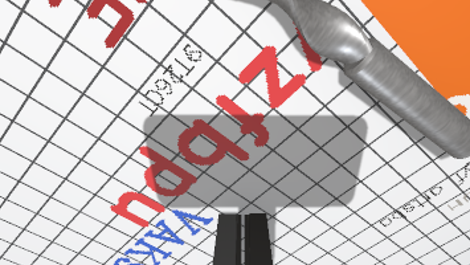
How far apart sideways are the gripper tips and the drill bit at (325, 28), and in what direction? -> From here, 0.9 in to the right.
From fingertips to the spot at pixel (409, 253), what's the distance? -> I estimate 3.1 in.
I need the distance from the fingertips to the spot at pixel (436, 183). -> That's about 3.1 in.
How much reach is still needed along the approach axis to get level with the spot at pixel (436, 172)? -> 0.2 in ahead.
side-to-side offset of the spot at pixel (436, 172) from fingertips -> It comes to 2.9 in to the right.
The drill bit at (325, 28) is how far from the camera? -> It's roughly 3.8 in from the lens.
